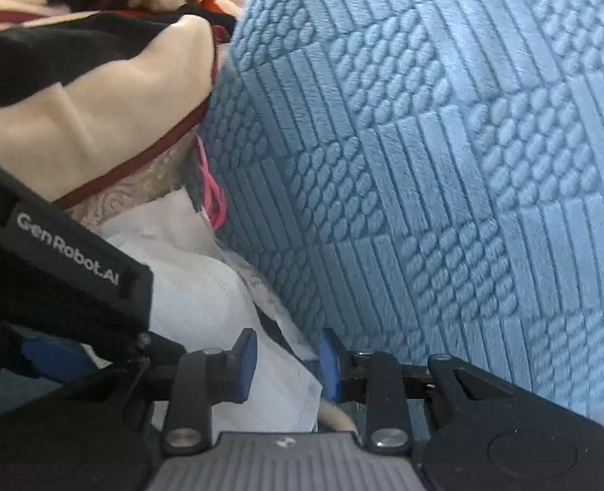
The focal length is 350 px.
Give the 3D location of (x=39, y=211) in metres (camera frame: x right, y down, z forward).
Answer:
(-0.059, -0.008, 0.063)

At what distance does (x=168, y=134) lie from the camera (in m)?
0.226

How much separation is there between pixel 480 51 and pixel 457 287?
0.130 m

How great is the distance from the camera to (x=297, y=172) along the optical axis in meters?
0.222

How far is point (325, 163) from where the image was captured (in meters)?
0.211

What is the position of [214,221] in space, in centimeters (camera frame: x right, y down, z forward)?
(-6.6, -1.9, 25.9)

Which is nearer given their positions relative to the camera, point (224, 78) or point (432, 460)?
point (432, 460)

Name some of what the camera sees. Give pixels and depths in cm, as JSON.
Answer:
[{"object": "blue backrest", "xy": [471, 173], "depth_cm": 16.4}]

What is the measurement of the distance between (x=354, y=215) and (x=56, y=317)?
6.63 inches

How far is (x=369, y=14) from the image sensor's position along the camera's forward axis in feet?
0.551

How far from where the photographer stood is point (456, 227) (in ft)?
0.585

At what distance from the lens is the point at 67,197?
0.187 m

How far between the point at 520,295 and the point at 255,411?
0.521ft

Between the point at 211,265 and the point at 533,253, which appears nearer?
the point at 533,253

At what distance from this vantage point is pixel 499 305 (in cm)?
17.2

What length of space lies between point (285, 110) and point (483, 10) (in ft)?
0.448

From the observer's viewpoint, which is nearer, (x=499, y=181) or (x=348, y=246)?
(x=499, y=181)

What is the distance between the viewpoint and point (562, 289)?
0.481ft
